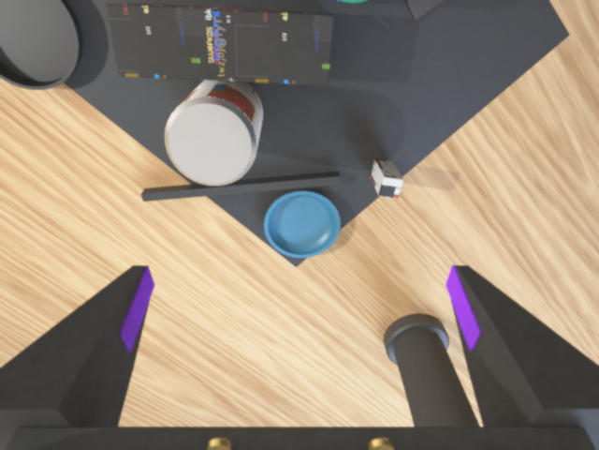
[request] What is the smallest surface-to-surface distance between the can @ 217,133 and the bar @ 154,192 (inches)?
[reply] 1.6 inches
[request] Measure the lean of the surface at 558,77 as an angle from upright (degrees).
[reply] 90 deg
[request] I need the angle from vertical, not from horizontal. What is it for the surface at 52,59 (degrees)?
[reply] 90 deg
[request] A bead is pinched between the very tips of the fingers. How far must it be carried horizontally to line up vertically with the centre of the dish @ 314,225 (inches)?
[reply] 5.9 inches
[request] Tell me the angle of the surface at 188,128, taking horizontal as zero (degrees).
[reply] 0 deg
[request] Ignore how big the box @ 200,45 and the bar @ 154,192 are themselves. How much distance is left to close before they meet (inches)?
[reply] 4.2 inches
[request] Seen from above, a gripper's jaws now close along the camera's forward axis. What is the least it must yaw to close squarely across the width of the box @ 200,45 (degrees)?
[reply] 3 deg
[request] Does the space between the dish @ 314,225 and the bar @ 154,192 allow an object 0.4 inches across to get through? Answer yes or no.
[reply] no
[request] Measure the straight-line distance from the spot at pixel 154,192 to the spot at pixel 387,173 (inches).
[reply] 9.9 inches
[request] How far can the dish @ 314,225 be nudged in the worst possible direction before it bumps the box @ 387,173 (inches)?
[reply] 2.0 inches
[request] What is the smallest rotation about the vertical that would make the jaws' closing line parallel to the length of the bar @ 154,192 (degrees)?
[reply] 5 deg
